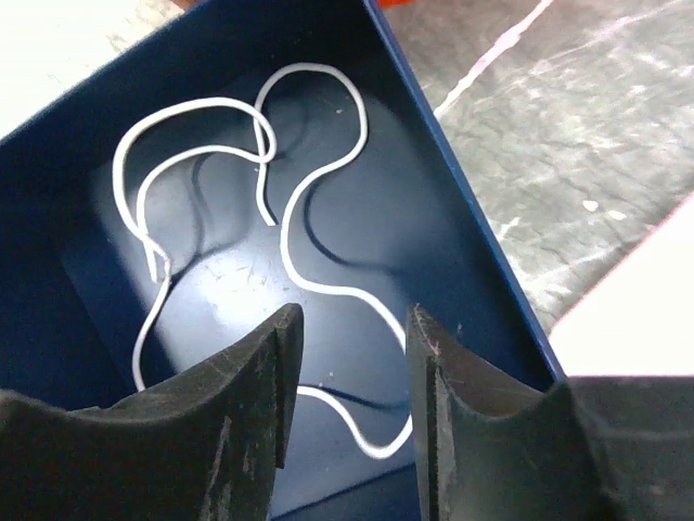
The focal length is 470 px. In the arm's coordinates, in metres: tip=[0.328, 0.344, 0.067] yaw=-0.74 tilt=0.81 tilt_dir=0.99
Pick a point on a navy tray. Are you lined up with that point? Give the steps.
Navy tray: at (36, 254)
Going straight down, the gripper lands at: (379, 293)
Error right in the image: about -0.158 m
Error up in the image: about 0.014 m
Image right, in the arm's axes = (cos(yaw), sin(yaw)) = (cos(-0.74), sin(-0.74)) = (0.738, -0.674)
Image up, in the arm's axes = (-sin(yaw), cos(yaw)) = (0.674, 0.738)
Move = error right * image right + error up * image up = -0.158 * (0.738, -0.674) + 0.014 * (0.674, 0.738) = (-0.107, 0.117) m
New position = tip + move = (0.328, 0.344) + (-0.107, 0.117) = (0.221, 0.461) m
Distance to move = sqrt((-0.107)^2 + 0.117^2) = 0.159 m
Lined up (within 0.02 m)? 0.159 >= 0.02, so no
